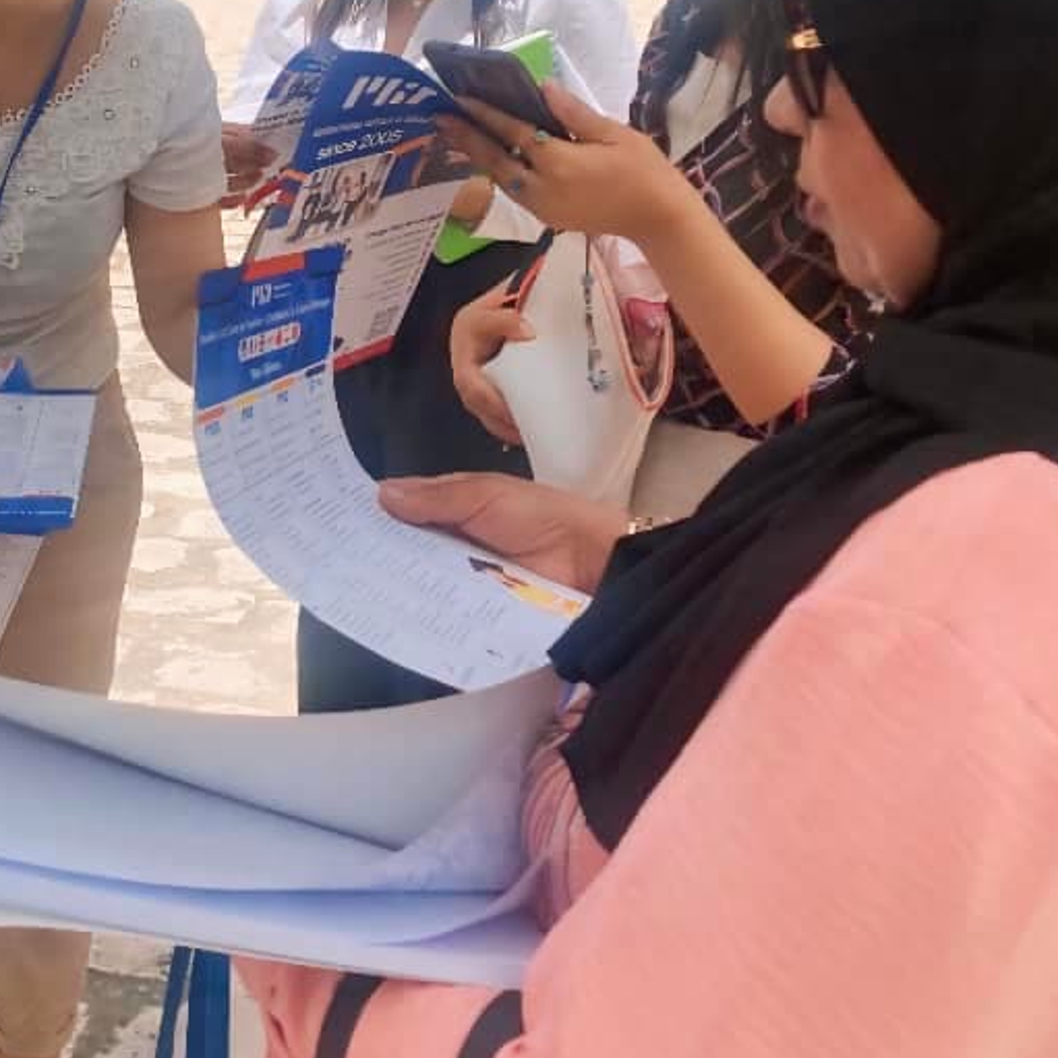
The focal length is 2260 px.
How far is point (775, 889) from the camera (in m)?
1.237
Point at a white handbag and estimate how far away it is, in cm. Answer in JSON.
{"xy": [589, 365], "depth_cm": 199.7}
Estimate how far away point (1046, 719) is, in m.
1.195
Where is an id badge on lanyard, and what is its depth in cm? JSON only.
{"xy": [15, 154], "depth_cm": 211.8}
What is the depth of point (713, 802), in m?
1.259
